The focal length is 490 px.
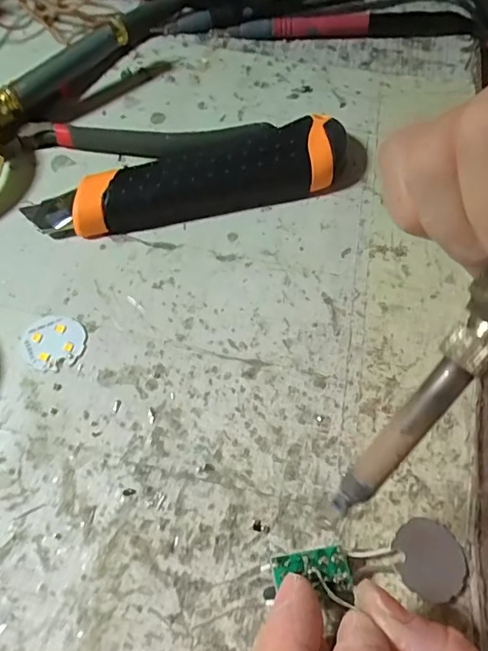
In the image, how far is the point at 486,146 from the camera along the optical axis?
0.108 metres

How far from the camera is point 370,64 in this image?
0.288m

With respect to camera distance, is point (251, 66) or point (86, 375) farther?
point (251, 66)

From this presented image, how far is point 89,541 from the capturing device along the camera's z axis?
16.3 centimetres

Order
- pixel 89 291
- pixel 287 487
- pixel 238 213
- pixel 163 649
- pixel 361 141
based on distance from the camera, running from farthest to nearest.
pixel 361 141 → pixel 238 213 → pixel 89 291 → pixel 287 487 → pixel 163 649

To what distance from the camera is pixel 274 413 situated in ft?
0.610

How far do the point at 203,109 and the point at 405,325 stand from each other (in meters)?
0.159

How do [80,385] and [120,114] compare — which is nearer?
[80,385]

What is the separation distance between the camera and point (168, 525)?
0.167m

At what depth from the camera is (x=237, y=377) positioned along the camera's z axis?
0.632ft

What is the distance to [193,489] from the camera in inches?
6.81

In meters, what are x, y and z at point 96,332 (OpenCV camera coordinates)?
(-0.060, 0.003, 0.200)

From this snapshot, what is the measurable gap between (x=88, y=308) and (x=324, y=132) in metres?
0.136

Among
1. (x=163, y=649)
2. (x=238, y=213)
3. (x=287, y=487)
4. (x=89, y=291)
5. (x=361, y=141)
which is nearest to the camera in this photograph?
(x=163, y=649)

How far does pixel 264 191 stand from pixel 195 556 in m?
0.154

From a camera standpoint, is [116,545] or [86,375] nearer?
[116,545]

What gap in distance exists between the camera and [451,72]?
0.932ft

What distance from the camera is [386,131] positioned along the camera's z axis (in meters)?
0.257

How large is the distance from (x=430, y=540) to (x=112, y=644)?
0.107 metres

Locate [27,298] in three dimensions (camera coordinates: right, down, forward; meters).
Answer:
(-0.091, -0.011, 0.208)

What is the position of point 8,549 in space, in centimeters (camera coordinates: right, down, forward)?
(-7.7, 7.3, 16.1)

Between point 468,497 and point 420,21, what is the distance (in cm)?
27.5

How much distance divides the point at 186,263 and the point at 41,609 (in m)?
0.138
